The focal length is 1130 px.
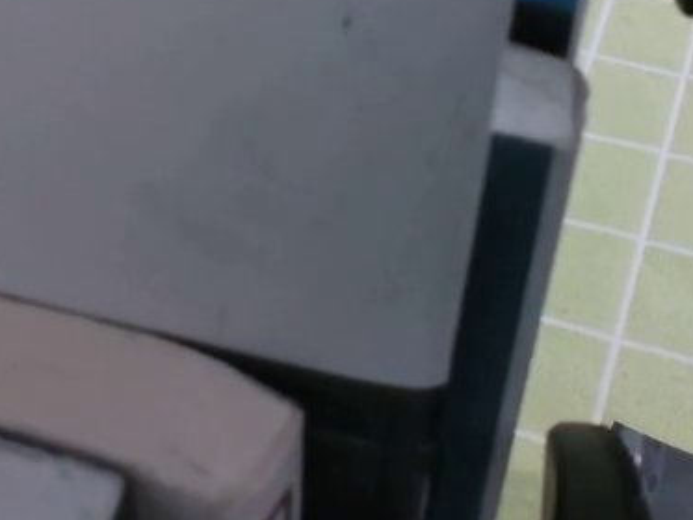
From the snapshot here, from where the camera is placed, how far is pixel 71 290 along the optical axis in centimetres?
10.4

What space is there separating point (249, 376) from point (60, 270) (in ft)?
0.065

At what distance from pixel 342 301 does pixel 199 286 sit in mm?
13

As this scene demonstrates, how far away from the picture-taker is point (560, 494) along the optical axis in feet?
0.316

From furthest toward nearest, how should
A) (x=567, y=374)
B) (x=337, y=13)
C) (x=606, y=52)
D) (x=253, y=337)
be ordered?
(x=606, y=52)
(x=567, y=374)
(x=253, y=337)
(x=337, y=13)

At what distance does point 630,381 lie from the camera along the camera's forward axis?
1.308 ft

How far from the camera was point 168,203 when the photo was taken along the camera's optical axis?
0.315 ft

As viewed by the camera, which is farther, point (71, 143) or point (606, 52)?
point (606, 52)

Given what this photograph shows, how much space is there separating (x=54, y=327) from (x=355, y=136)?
0.034 m

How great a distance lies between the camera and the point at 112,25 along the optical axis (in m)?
0.087

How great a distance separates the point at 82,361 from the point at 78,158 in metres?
0.018

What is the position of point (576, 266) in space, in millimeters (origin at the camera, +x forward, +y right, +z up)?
(433, 89, -3)

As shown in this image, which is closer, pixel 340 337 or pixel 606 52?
pixel 340 337

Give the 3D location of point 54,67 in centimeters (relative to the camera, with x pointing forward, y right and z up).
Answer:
(9.1, -2.3, 1.5)

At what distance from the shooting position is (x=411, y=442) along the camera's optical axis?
4.33 inches

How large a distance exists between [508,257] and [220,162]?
0.027 m

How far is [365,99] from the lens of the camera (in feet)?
0.282

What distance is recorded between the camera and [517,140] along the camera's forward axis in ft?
0.307

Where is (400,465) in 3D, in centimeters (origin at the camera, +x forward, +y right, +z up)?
(11.2, 0.5, -2.0)

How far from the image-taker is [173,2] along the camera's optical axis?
0.278ft

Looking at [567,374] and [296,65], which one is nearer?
[296,65]

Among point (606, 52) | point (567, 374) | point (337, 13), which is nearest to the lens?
point (337, 13)
